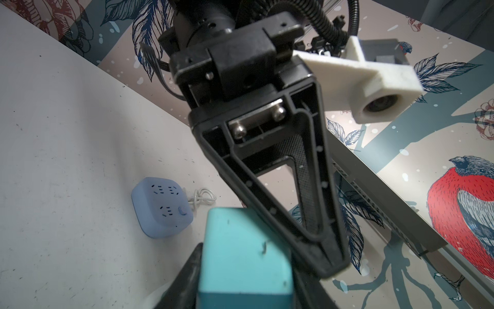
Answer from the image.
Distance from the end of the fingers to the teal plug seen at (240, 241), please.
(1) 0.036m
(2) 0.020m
(2) 0.020m
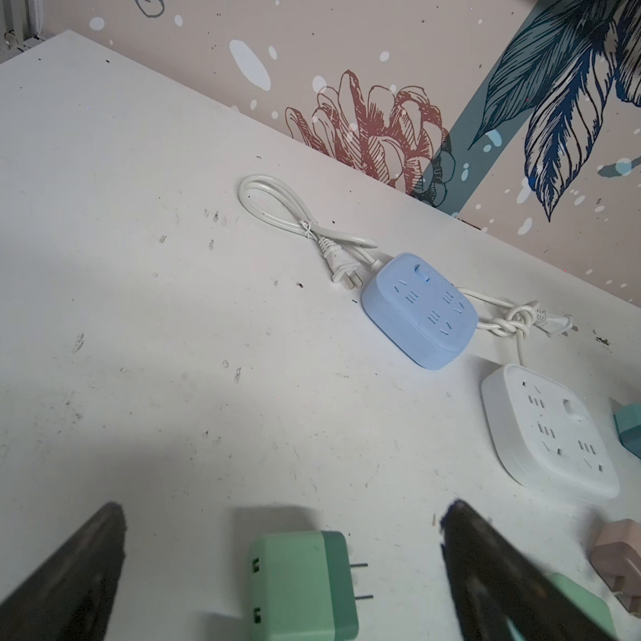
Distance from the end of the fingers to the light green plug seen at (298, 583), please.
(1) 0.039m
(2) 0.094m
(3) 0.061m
(2) 0.094m
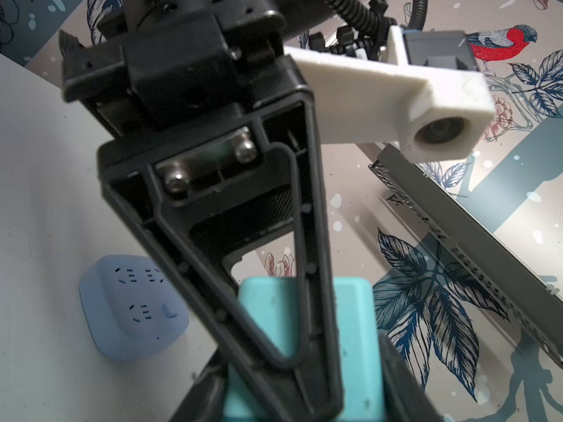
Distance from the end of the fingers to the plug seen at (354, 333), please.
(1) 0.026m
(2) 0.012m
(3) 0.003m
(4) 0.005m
(1) 0.026m
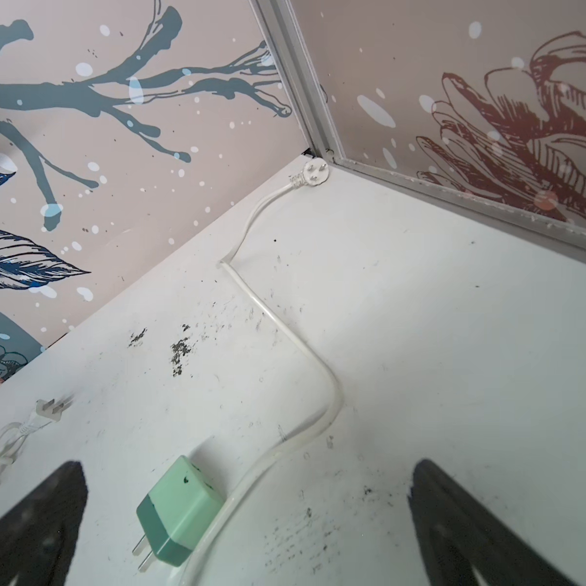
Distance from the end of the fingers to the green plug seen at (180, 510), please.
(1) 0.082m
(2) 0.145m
(2) 0.145m
